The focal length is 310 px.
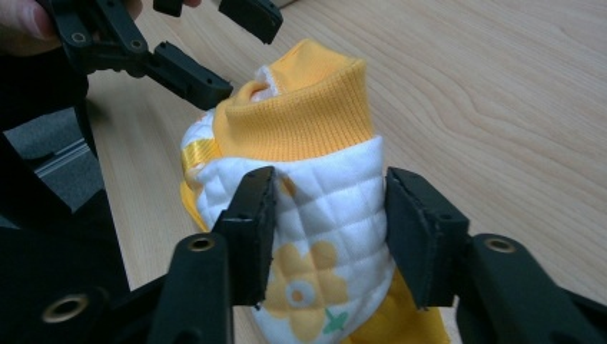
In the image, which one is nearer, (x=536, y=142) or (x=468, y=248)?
(x=468, y=248)

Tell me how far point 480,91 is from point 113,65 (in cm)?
22.9

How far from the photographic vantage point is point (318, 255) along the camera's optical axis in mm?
96

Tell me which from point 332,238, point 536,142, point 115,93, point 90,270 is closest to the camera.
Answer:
point 332,238

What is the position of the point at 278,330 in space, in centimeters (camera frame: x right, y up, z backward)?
(-1.0, -6.2, -12.1)

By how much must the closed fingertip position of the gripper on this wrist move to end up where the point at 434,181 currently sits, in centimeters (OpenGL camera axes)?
(7.0, 0.1, -7.4)

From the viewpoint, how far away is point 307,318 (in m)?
0.12

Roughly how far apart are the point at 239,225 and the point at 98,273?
24.7 centimetres

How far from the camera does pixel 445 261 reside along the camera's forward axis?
0.233 ft

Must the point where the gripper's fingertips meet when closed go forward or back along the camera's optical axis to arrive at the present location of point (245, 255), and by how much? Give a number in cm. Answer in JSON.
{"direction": "back", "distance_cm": 4.1}

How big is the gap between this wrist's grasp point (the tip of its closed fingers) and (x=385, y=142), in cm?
11.1

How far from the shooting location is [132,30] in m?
0.15

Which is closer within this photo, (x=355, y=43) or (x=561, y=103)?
(x=561, y=103)

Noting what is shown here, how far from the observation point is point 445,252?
7.1 cm

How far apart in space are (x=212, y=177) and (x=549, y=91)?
226mm

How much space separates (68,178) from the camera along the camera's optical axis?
1.17 metres

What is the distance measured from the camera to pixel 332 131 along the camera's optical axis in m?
0.10

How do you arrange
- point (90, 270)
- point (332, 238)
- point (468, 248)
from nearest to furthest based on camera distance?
point (468, 248) < point (332, 238) < point (90, 270)

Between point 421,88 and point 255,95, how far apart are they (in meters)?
0.15

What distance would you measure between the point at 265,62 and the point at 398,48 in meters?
0.12

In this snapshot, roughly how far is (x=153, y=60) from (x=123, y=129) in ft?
0.48

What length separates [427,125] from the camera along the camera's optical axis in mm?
211

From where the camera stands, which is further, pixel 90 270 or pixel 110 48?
pixel 90 270

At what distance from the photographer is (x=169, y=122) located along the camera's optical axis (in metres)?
0.27

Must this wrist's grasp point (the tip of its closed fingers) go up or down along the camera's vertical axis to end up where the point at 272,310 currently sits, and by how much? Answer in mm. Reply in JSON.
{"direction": "down", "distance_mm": 42}

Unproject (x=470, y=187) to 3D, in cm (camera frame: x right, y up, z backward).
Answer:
(9.7, -0.9, -18.0)

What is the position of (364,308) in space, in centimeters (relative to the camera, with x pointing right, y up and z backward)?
(1.9, -4.3, -9.8)
